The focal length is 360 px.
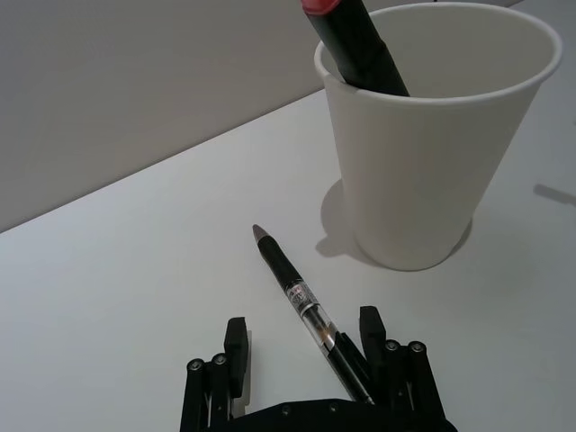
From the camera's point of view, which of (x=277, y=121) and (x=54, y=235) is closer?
(x=54, y=235)

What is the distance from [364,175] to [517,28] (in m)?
0.08

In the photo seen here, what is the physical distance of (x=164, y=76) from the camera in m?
0.26

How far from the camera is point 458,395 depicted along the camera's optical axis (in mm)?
161

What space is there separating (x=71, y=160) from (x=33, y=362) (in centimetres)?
14.2

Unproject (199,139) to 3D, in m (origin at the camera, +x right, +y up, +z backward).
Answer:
(-0.078, 0.061, -0.308)

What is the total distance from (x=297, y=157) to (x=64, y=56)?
0.558 feet

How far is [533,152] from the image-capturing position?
0.845ft

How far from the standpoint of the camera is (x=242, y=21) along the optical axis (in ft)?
0.89

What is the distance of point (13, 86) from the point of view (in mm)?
221

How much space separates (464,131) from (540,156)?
18.8cm

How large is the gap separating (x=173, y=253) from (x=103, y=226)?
0.202 feet

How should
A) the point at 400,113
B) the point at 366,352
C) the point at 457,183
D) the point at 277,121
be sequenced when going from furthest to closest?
the point at 277,121, the point at 366,352, the point at 457,183, the point at 400,113

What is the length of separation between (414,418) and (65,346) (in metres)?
0.18

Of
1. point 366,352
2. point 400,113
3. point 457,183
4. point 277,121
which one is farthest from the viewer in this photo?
point 277,121

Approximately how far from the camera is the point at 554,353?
0.554 feet

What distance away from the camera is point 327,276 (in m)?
0.21

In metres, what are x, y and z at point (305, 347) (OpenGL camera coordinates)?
(0.008, -0.071, -0.184)

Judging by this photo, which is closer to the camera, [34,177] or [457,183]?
[457,183]

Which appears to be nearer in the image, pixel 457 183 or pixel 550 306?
pixel 457 183

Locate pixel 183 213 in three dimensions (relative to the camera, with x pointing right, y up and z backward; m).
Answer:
(-0.076, -0.002, -0.253)

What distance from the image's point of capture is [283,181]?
266 millimetres

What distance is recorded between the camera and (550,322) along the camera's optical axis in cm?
17.8
